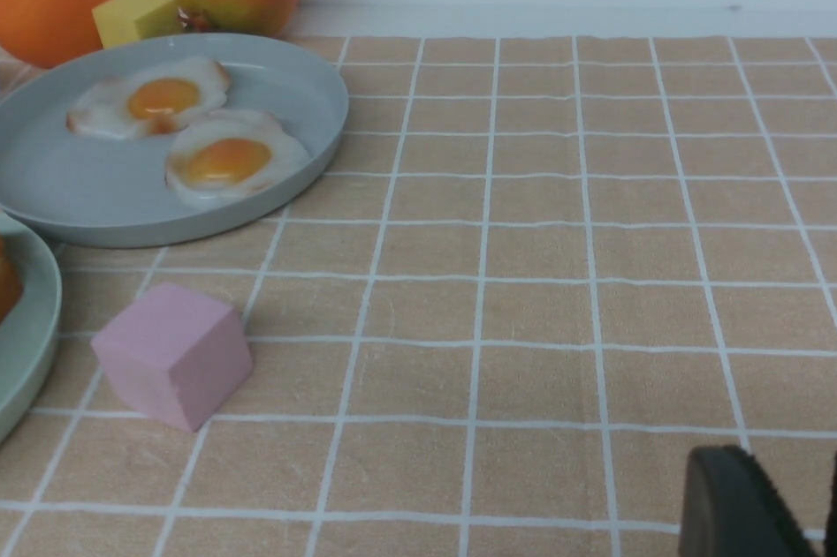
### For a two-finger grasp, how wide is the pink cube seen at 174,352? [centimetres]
5cm

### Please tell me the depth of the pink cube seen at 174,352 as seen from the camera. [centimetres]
27cm

